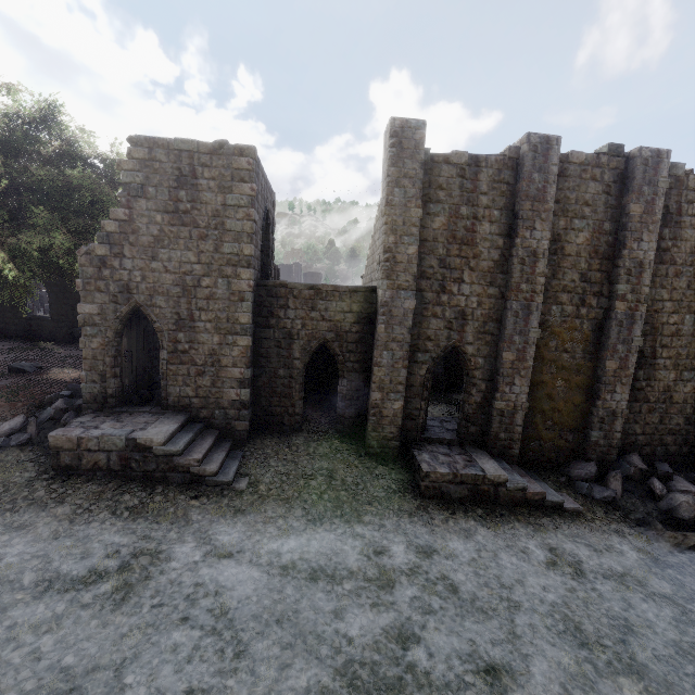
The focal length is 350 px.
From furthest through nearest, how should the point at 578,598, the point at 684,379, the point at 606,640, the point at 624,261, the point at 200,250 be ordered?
the point at 684,379 > the point at 624,261 > the point at 200,250 > the point at 578,598 > the point at 606,640

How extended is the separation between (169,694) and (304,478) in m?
6.44

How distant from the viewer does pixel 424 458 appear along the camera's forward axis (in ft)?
42.6

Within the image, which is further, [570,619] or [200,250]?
[200,250]

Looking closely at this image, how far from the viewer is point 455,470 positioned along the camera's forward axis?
12289mm

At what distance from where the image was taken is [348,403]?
14.9 metres

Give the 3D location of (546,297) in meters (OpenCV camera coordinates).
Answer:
(7.92, -2.01, 13.81)

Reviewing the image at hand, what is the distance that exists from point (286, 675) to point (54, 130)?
20262 millimetres

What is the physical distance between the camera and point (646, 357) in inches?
568

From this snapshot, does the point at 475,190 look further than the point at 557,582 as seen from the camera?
Yes

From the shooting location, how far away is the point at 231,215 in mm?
12406

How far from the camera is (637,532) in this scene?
477 inches

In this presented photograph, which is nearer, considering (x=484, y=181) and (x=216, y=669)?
(x=216, y=669)

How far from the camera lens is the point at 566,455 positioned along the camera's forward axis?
14.8 meters

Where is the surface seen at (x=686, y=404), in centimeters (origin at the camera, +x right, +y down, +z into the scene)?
(1449, 243, 1484)

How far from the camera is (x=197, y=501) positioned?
35.1 feet

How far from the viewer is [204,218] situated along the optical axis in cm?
1234

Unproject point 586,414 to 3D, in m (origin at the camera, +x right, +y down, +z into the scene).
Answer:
(10.03, 2.80, 14.56)

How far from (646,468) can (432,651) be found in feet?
39.9

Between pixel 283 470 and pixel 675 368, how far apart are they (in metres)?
16.6

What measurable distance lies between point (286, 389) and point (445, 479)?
7103 millimetres

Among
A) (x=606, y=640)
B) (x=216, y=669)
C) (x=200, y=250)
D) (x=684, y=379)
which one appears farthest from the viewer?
(x=684, y=379)

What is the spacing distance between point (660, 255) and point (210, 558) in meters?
19.1
